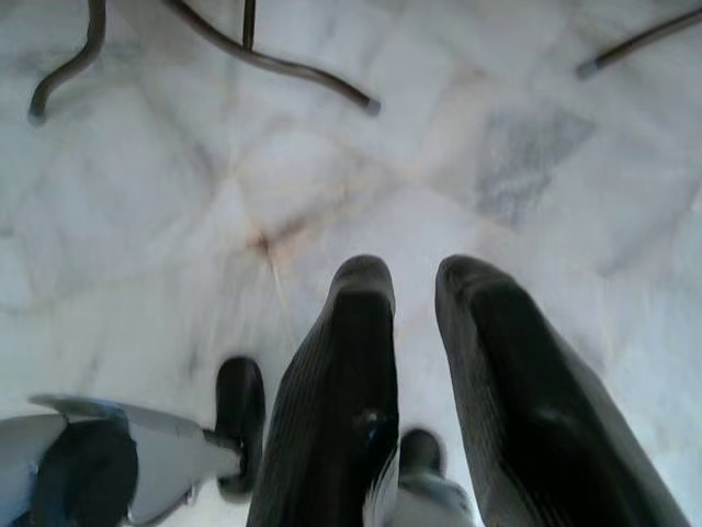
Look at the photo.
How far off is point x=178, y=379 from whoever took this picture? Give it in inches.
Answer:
About 25.9 in from the camera.
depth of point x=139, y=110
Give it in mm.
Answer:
Its depth is about 838 mm.
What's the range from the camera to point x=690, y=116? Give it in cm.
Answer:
I'd say 76.3 cm.
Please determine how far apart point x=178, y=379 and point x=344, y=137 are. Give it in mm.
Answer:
469 mm
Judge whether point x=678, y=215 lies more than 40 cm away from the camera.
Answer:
yes
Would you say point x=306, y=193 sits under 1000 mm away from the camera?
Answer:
yes
